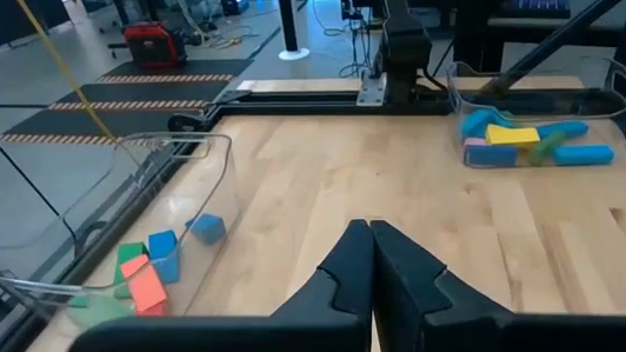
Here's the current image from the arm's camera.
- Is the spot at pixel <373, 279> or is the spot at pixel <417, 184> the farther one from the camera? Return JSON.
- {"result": "spot at pixel <417, 184>"}
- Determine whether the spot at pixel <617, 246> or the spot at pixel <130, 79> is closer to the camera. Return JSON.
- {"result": "spot at pixel <617, 246>"}
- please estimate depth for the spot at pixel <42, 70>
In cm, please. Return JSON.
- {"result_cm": 438.1}
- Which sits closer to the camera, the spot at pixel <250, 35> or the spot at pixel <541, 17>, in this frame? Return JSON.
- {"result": "spot at pixel <541, 17>"}
